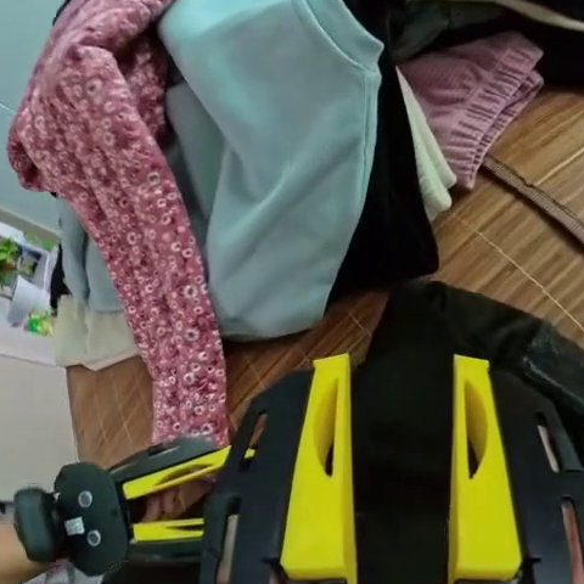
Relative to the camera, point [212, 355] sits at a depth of 342mm.
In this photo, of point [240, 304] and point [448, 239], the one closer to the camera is point [448, 239].
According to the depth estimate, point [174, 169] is 337mm from the camera.
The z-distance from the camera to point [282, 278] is 297mm.
